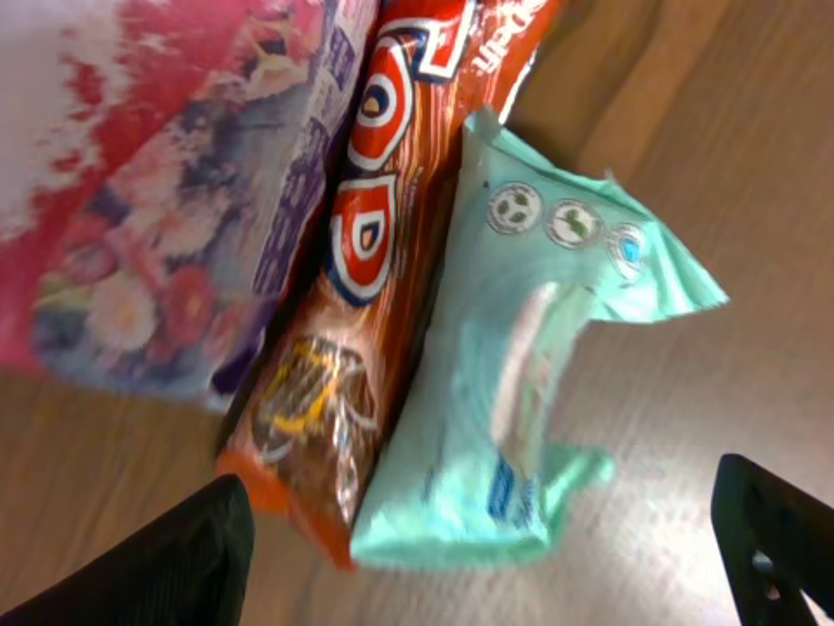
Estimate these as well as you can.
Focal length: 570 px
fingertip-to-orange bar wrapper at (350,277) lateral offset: left: 29 millimeters
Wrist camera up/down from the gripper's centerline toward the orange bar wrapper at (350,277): up
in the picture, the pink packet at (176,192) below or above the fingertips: above
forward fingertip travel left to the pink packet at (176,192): 34 millimeters
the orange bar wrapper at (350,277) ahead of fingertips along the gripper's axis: 59 millimeters
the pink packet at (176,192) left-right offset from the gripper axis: left: 55 millimeters
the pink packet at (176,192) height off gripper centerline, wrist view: up: 47 millimeters
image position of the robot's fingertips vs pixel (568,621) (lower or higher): higher
